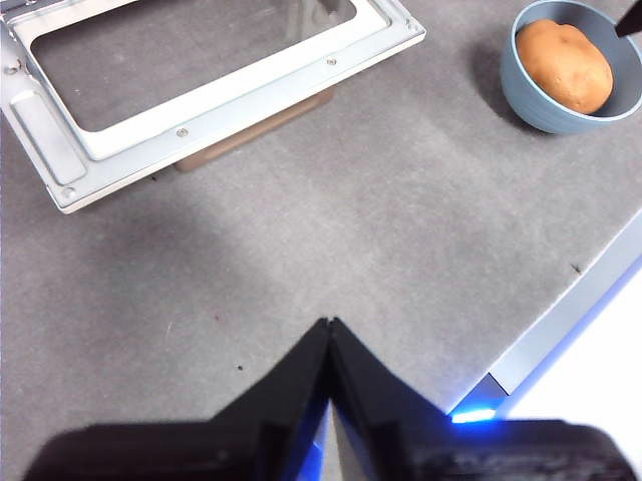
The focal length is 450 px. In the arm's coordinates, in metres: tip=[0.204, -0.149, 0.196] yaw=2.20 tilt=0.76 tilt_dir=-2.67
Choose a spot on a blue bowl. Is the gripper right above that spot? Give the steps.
Blue bowl: pixel (529, 100)
Where the gripper would land: (289, 397)
Offset right in the picture ≈ 0.182 m
Offset up in the picture ≈ 0.225 m
Picture right, in the arm's axes = (cos(yaw), sin(yaw)) = (cos(2.20), sin(2.20)) = (-0.589, 0.808)
Picture up, in the arm's axes = (-sin(yaw), cos(yaw)) = (-0.808, -0.589)
Move = offset right × picture right + offset up × picture up = 0.182 × (-0.589, 0.808) + 0.225 × (-0.808, -0.589) = (-0.289, 0.015) m
Target = tip + move = (0.204, -0.149) + (-0.289, 0.015) = (-0.085, -0.134) m
Length of the move = √((-0.289)² + 0.015²) = 0.289 m
Lined up (within 0.02 m)? 0.289 ≥ 0.02, so no
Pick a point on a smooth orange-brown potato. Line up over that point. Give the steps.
Smooth orange-brown potato: pixel (560, 59)
Where the gripper would land: (289, 397)
Offset right in the picture ≈ 0.207 m
Offset up in the picture ≈ 0.257 m
Picture right, in the arm's axes = (cos(yaw), sin(yaw)) = (cos(2.20), sin(2.20)) = (-0.589, 0.808)
Picture up, in the arm's axes = (-sin(yaw), cos(yaw)) = (-0.808, -0.589)
Move = offset right × picture right + offset up × picture up = 0.207 × (-0.589, 0.808) + 0.257 × (-0.808, -0.589) = (-0.330, 0.016) m
Target = tip + move = (0.204, -0.149) + (-0.330, 0.016) = (-0.126, -0.133) m
Length of the move = √((-0.330)² + 0.016²) = 0.330 m
Lined up before the move (within 0.02 m)? 0.330 ≥ 0.02, so no
